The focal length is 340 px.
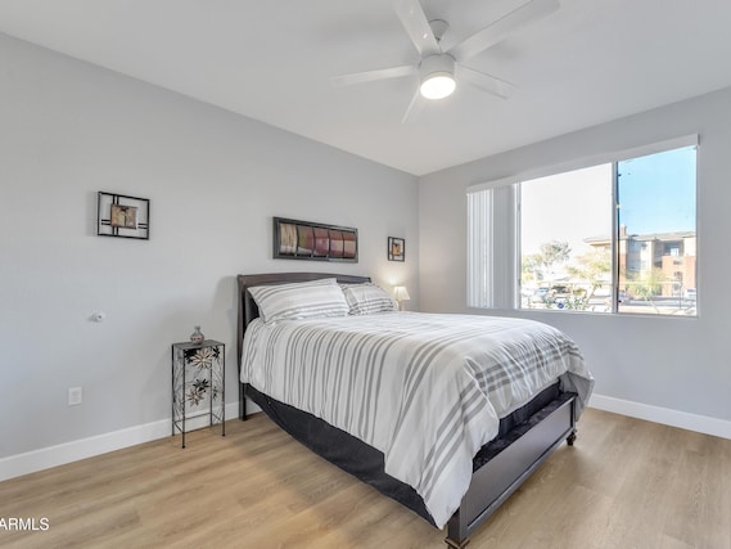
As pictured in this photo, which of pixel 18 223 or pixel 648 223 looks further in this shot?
pixel 648 223

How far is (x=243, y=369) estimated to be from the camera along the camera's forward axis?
109 inches

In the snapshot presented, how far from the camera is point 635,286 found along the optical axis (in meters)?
2.99

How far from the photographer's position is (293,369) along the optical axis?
221 centimetres

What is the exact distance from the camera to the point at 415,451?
4.67ft

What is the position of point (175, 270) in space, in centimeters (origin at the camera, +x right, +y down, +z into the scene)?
(-147, -3, 264)

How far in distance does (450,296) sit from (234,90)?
3.20 meters

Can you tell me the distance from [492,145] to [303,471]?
3478 millimetres

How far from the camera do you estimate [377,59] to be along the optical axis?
2.23 m

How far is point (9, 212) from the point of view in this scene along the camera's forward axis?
6.68ft

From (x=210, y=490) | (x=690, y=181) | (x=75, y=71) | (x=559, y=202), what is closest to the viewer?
(x=210, y=490)

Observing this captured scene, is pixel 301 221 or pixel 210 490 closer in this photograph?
pixel 210 490

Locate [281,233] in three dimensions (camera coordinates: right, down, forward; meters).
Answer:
(-0.79, -0.39, 3.22)

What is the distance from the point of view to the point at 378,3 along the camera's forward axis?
1.77 m

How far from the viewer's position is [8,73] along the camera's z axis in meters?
2.05

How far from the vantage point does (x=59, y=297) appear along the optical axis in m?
2.17

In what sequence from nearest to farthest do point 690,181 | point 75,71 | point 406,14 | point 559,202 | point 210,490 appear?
1. point 406,14
2. point 210,490
3. point 75,71
4. point 690,181
5. point 559,202

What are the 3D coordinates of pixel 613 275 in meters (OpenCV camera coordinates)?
(2.29, 0.01, 3.10)

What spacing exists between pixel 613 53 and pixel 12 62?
371 centimetres

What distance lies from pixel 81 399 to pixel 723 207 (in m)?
4.78

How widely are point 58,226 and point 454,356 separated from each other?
254 cm

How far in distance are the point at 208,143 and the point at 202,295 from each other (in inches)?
49.4

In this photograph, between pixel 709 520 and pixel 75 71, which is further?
pixel 75 71
